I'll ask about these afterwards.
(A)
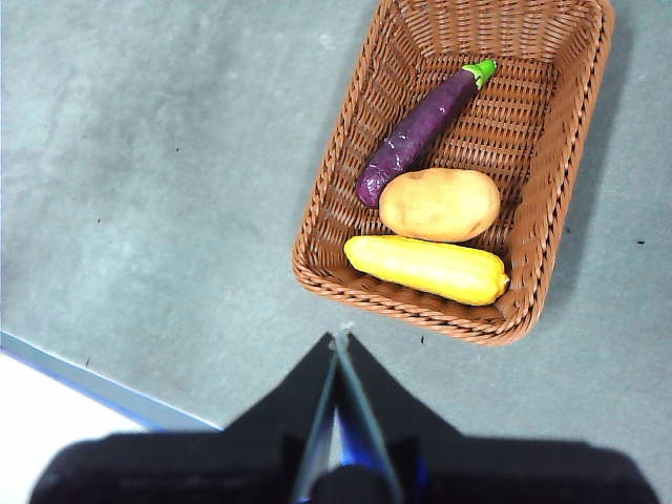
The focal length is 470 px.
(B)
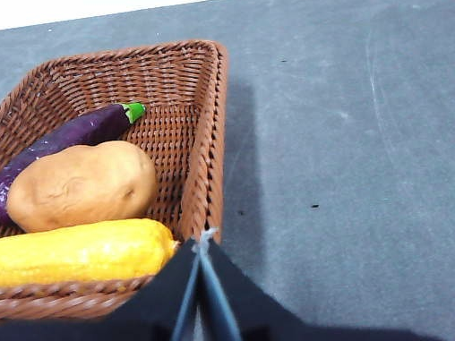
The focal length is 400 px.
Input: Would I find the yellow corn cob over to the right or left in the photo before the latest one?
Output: right
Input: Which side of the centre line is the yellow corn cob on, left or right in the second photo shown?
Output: left
